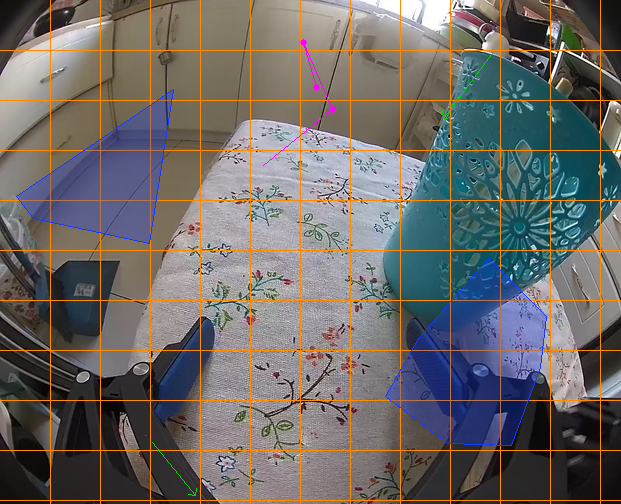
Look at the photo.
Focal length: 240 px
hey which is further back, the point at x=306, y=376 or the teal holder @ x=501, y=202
point at x=306, y=376
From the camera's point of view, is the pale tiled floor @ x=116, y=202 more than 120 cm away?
nope
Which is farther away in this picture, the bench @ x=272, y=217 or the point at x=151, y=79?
point at x=151, y=79
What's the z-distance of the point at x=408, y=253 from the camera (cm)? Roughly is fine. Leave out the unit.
14
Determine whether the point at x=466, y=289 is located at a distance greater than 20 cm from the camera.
nope
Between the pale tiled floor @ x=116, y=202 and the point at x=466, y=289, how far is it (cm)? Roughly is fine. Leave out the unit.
100
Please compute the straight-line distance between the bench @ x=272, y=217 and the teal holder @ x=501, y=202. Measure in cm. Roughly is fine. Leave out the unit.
15
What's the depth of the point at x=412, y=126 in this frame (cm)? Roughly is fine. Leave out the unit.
86
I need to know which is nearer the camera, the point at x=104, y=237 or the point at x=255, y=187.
point at x=255, y=187
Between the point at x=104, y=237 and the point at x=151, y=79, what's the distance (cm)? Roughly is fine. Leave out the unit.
74
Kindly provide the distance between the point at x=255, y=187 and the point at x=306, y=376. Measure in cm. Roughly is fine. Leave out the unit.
15
